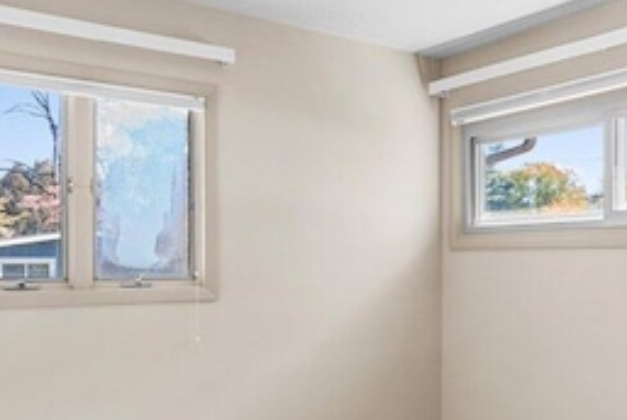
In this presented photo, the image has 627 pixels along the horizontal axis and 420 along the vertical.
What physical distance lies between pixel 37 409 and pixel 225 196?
3.69ft

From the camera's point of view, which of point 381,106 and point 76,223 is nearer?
point 76,223

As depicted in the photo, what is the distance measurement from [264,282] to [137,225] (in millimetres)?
592

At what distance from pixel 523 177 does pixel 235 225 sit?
1.39 m

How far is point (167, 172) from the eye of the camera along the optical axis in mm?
3431

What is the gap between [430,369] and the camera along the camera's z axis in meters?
4.01

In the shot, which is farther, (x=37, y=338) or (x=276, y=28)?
(x=276, y=28)

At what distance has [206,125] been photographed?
3460 mm

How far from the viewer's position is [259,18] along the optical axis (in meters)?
3.63

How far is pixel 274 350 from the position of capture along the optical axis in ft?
11.7

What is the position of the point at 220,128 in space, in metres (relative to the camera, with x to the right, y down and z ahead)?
(-0.37, -0.34, 3.50)

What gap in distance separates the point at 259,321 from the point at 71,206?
35.9 inches

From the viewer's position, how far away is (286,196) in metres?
3.65

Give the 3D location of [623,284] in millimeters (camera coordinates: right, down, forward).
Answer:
(1289, 305, 3045)

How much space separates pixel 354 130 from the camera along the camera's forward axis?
3858mm

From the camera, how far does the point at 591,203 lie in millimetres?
3330

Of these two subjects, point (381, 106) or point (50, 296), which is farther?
point (381, 106)

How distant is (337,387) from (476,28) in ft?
5.97

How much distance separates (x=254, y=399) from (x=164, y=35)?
1.58m

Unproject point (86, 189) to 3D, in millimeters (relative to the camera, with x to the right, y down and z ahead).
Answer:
(-857, -65, 3231)

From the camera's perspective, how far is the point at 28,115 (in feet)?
10.4
